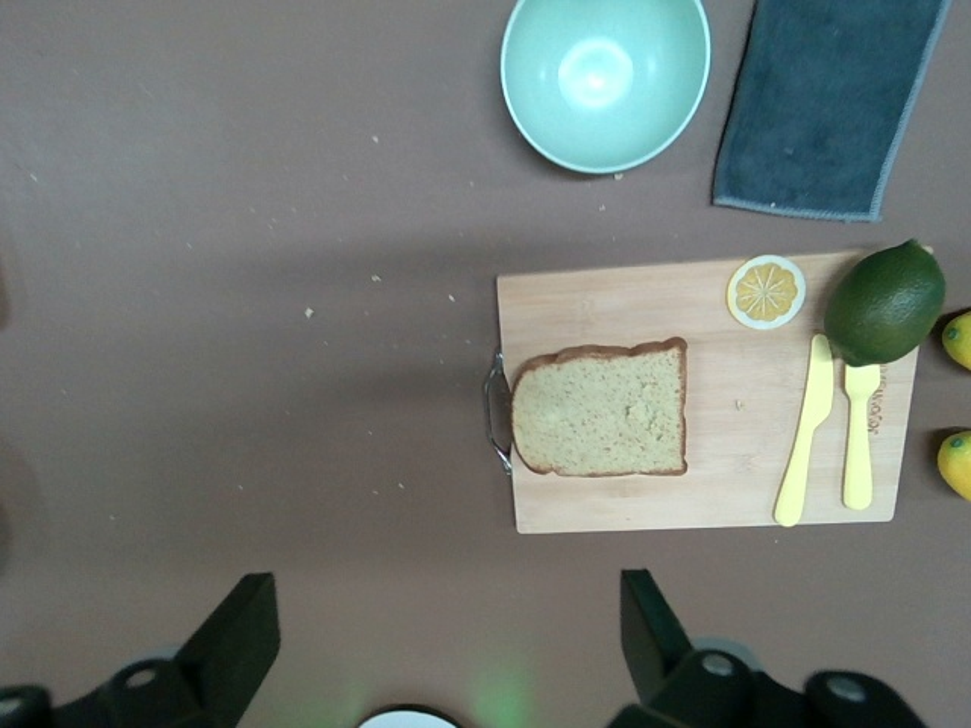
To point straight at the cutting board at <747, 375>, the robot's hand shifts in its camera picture up.
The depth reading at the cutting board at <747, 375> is 18.6 inches.
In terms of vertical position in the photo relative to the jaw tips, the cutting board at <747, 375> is further up.
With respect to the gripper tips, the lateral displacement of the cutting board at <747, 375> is 8.8 inches right.
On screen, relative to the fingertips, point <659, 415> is higher.
